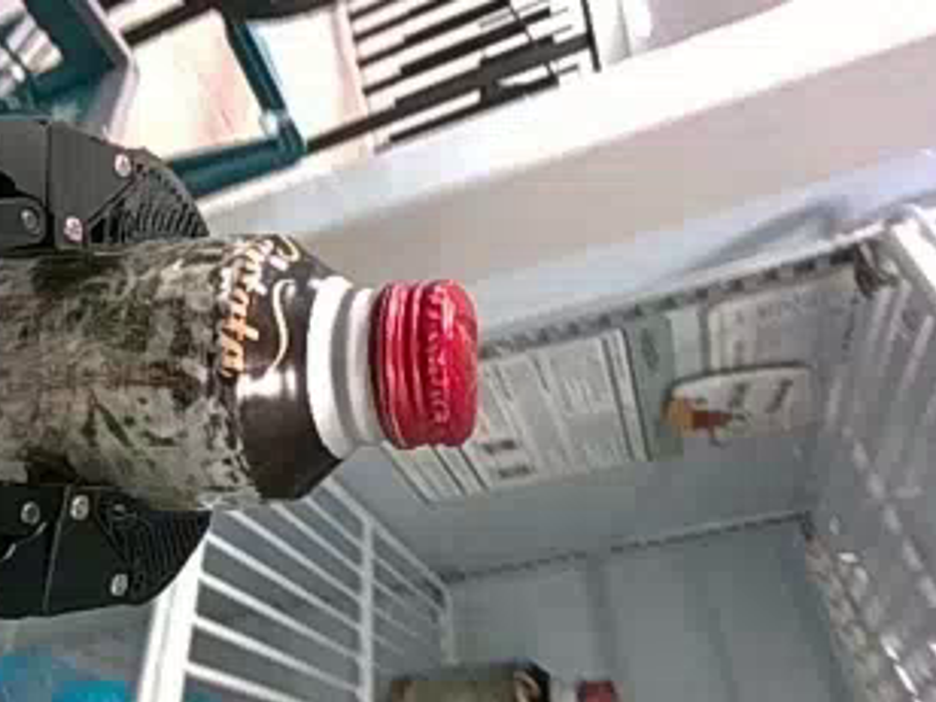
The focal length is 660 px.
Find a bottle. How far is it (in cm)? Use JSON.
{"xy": [177, 372], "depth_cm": 12.0}
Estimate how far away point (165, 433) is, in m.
0.123
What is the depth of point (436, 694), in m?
0.356
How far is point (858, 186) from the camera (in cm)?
24.3
